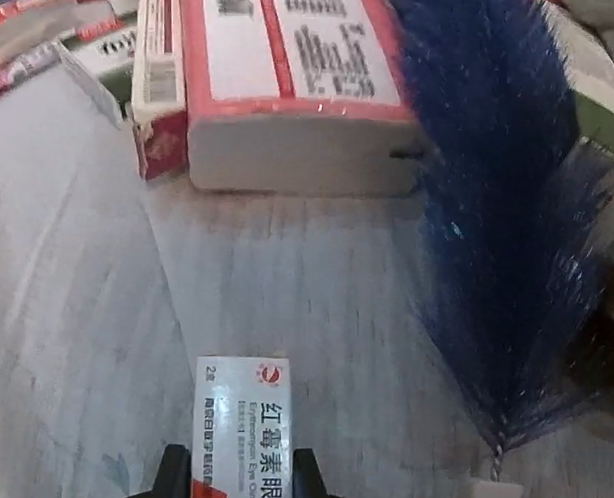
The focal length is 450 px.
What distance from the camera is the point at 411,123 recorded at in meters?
0.144

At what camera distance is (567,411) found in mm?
140

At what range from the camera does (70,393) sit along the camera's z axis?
0.121m

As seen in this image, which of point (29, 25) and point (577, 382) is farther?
point (29, 25)

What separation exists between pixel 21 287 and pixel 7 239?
0.026 m

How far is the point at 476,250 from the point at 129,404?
11.1 centimetres

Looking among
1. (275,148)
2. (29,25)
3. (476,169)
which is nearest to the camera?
(476,169)

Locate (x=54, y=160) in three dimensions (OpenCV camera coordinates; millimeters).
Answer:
(-107, -44, 174)

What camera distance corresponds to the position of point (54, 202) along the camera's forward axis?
16.1 cm

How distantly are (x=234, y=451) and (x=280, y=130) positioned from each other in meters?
0.096

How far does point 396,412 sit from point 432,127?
8.9cm

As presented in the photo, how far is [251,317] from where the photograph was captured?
0.144m

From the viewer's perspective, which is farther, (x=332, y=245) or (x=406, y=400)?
(x=332, y=245)

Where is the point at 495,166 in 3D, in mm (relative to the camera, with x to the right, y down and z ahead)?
(53, -25, 118)

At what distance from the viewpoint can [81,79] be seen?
0.649 feet

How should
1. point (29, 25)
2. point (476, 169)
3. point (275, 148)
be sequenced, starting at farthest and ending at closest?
point (29, 25), point (275, 148), point (476, 169)

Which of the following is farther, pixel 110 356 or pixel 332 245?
pixel 332 245

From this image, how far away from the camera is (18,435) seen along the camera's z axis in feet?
0.363

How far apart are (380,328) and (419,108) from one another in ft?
0.242

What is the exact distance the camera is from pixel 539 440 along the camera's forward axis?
0.437 ft

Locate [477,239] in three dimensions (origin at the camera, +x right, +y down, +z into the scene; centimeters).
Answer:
(4.7, -0.4, 12.0)

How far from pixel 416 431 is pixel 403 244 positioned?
6.9 centimetres

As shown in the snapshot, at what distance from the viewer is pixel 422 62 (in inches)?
5.44
